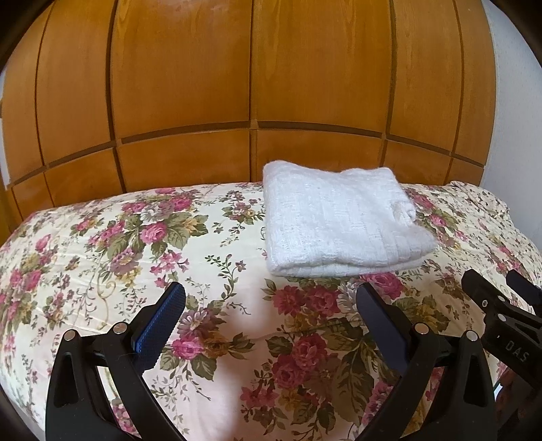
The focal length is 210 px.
Depth comparison between the point at (x=383, y=160) and the point at (x=229, y=242): which is farther? the point at (x=383, y=160)
Is the point at (x=326, y=92) out past 0.6 metres from the camera? Answer yes or no. no
closer one? the point at (x=150, y=309) / the point at (x=250, y=298) the point at (x=150, y=309)
